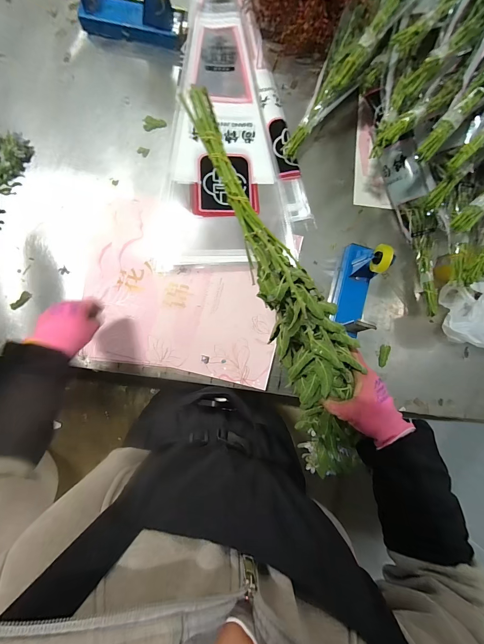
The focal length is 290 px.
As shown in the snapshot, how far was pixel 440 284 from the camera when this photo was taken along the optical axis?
0.671 meters

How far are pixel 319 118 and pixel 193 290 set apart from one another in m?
0.455

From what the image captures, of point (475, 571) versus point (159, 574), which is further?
point (475, 571)

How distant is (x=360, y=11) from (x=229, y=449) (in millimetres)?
843

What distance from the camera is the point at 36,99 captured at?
62.6cm

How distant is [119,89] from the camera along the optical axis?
63.5 cm

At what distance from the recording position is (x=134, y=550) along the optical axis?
7.95 inches

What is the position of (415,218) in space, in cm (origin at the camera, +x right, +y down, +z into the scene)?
(37.9, -22.6, 63.8)

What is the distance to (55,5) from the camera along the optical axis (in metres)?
0.629

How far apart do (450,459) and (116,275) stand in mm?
930

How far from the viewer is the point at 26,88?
0.624 meters

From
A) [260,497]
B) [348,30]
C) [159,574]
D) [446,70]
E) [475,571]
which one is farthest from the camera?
[348,30]

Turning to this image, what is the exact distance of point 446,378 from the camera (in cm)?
69.3

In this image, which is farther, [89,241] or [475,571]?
[89,241]

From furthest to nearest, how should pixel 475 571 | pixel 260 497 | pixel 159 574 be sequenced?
pixel 475 571, pixel 260 497, pixel 159 574

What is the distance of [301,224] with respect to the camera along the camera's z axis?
2.072ft

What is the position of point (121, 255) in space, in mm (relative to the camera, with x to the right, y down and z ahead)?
(-258, -143, 624)

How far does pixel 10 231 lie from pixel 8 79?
12.76 inches

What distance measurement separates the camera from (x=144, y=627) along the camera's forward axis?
0.486 ft

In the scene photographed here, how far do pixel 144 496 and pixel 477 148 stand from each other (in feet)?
2.232

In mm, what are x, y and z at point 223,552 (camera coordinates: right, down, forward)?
(-14, 170, 214)

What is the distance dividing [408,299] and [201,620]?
0.723 meters

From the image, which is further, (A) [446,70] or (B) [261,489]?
(A) [446,70]
